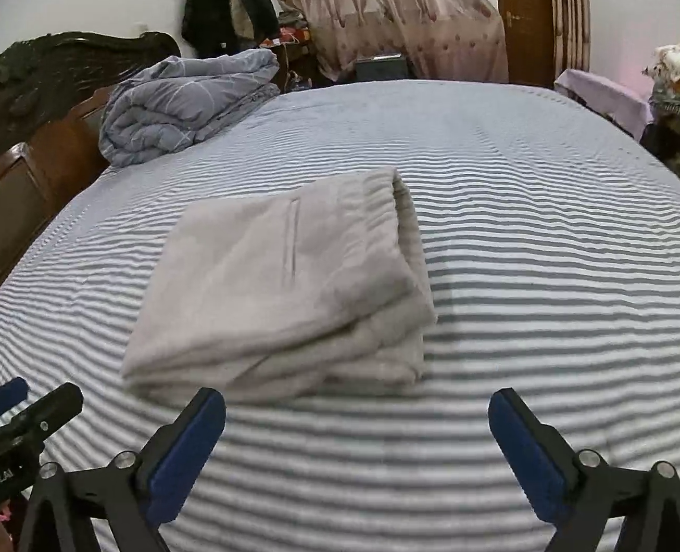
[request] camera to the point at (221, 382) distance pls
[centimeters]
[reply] 22.8 centimeters
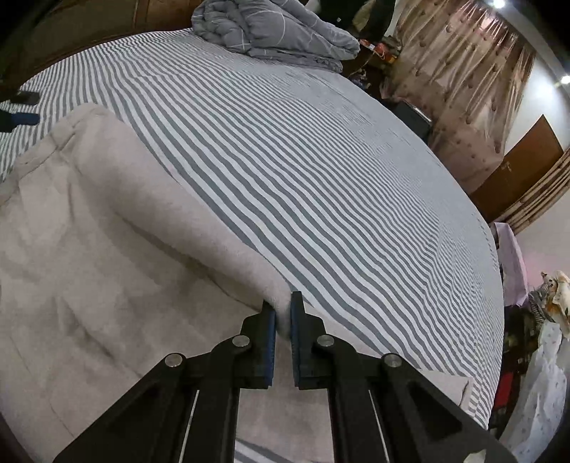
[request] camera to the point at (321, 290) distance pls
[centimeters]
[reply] 23.7 centimeters
